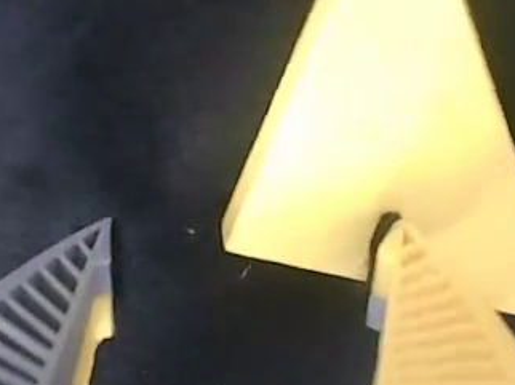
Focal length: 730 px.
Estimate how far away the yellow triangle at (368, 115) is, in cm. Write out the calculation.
True span ≈ 3.9 cm
Edges: (249, 155), (488, 76)
Span in the image = √((488 - 249)² + (155 - 76)²) = 252 px
Depth = focal length × true span / span in the image = 730 × 3.9 / 252 = 11.3 cm
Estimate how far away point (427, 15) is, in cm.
10.8
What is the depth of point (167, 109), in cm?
11.8
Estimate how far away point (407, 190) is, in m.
0.124
